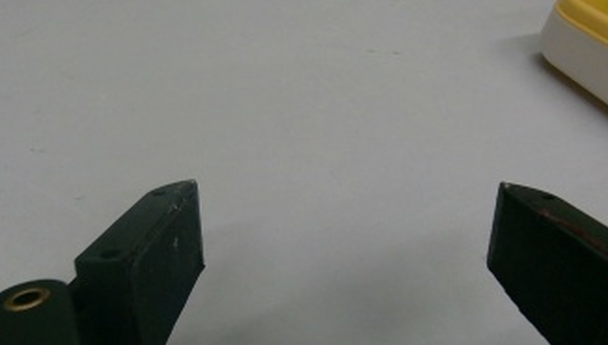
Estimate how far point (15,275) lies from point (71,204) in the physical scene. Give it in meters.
roughly 0.040 m
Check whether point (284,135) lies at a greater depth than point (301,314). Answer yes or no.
yes
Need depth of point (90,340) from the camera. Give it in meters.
roughly 0.066 m
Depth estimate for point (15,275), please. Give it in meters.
roughly 0.142 m
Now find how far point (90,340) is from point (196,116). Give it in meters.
roughly 0.174 m
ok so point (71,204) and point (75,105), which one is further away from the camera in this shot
point (75,105)
